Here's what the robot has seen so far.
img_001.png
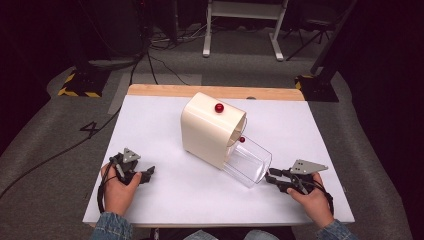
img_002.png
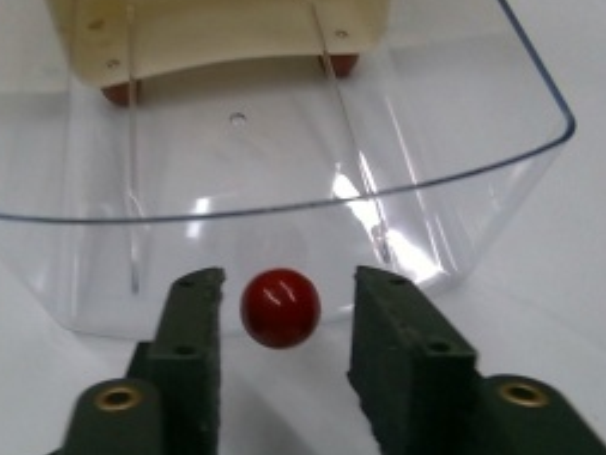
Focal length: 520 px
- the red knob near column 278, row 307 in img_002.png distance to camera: 0.09 m
